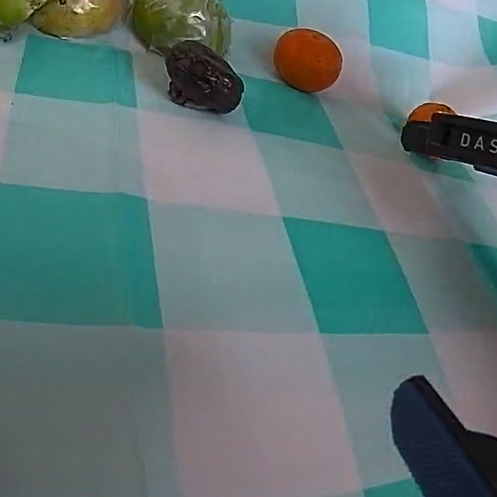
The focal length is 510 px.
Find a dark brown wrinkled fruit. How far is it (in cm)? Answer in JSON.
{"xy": [202, 80], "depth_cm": 22.7}
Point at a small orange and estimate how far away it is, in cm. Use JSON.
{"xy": [308, 58], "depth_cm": 27.6}
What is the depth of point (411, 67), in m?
0.339
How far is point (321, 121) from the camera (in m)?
0.278
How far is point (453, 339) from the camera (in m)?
0.196
